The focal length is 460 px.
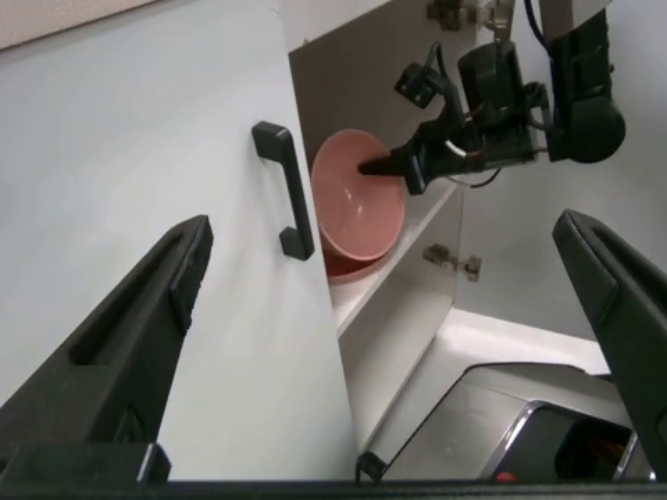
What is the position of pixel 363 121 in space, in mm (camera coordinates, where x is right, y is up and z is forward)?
(49, 205, 727)

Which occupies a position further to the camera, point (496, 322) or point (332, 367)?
point (496, 322)

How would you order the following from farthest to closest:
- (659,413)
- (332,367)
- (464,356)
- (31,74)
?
(464,356), (332,367), (31,74), (659,413)

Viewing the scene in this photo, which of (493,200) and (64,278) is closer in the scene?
(64,278)

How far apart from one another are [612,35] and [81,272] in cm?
58.3

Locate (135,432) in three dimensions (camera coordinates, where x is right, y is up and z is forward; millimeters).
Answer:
(-35, -33, 83)

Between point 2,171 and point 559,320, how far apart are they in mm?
812

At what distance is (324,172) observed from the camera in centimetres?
52.2

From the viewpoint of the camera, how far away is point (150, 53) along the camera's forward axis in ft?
0.680

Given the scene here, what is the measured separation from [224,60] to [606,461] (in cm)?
66.3

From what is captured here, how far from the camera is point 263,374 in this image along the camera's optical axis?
0.356 meters

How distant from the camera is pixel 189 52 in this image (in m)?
0.224

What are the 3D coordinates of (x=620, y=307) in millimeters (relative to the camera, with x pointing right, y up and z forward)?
(63, -13, 97)

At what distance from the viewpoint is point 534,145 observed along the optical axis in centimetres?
43.0

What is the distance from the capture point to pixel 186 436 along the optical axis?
11.86 inches

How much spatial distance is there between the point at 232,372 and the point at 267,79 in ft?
0.646

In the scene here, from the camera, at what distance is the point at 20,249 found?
0.185 metres

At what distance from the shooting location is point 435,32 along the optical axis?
0.584 m

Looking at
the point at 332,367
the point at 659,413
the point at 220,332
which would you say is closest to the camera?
the point at 659,413

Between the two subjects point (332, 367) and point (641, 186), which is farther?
point (641, 186)

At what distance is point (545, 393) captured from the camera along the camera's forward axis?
0.632 meters

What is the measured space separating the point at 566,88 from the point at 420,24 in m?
0.268

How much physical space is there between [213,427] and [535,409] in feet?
1.565
